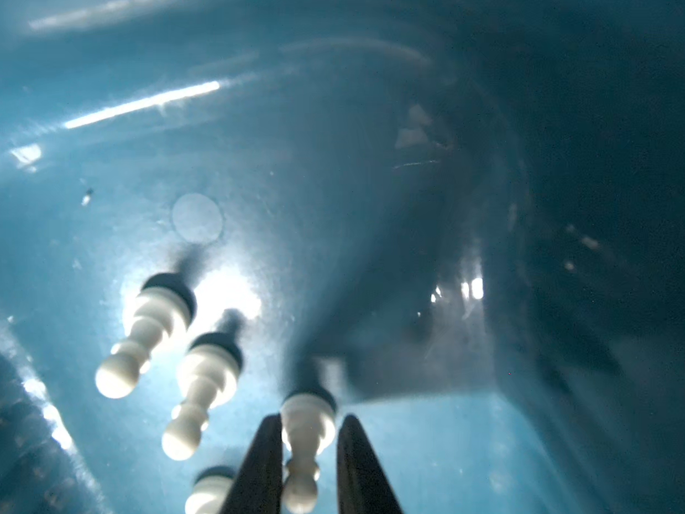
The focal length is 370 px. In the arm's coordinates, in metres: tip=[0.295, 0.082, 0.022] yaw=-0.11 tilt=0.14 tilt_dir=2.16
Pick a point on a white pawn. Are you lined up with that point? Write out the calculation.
White pawn: at (309, 430)
Spot straight below the gripper: (307, 437)
Gap right in the picture ≈ 0.001 m
Gap up in the picture ≈ 0.000 m
Picture right, in the arm's axes = (cos(yaw), sin(yaw)) = (cos(-0.11), sin(-0.11)) = (0.994, -0.110)
Picture up, in the arm's axes = (-sin(yaw), cos(yaw)) = (0.110, 0.994)
Move = gap right * picture right + gap up * picture up = 0.001 * (0.994, -0.110) + 0.000 * (0.110, 0.994) = (0.001, 0.000) m
Goal = tip + move = (0.295, 0.082) + (0.001, 0.000) = (0.296, 0.082) m
Length of the move = sqrt(0.001^2 + 0.000^2) = 0.001 m
Lined up (within 0.02 m)? 0.001 < 0.02, so yes
